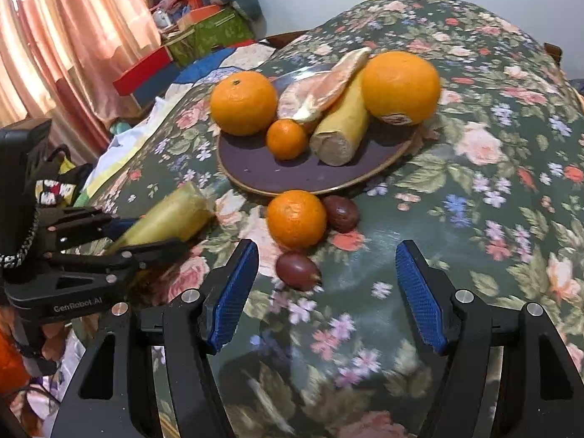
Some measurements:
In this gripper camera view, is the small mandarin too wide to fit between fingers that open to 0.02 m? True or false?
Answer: true
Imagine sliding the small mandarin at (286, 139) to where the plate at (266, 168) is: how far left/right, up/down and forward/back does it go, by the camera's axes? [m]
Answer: left by 0.019 m, down by 0.022 m, forward by 0.015 m
